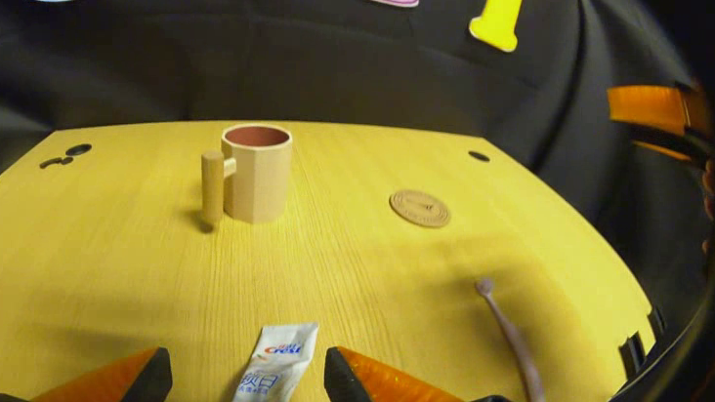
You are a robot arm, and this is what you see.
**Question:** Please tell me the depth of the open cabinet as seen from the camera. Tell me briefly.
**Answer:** I don't see any open cabinet in this image.

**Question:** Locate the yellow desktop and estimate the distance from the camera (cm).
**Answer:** column 97, row 267, 20.4cm

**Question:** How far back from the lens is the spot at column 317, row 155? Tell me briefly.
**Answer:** In this image, the depth of the spot at column 317, row 155 is roughly 49.5cm.

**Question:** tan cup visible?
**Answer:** yes

